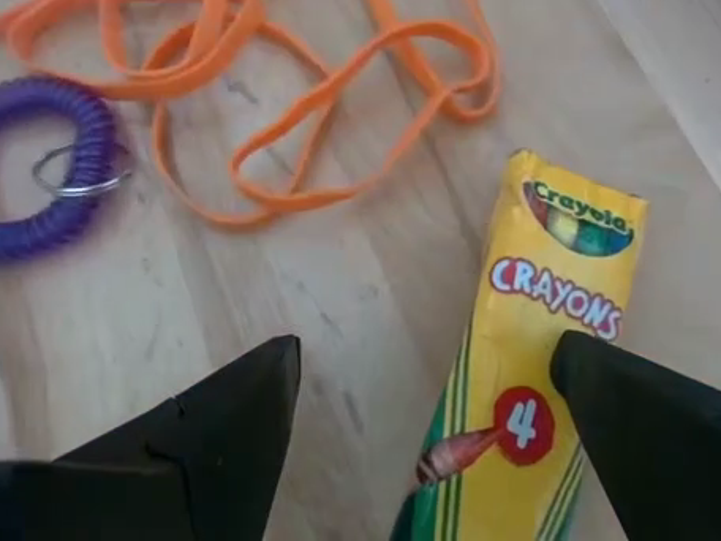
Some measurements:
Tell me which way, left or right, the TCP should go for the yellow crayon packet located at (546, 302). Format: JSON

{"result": "right"}

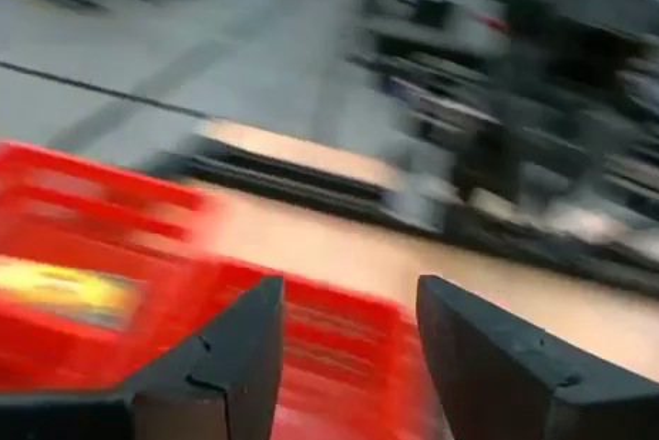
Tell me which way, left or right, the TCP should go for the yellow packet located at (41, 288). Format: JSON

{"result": "left"}

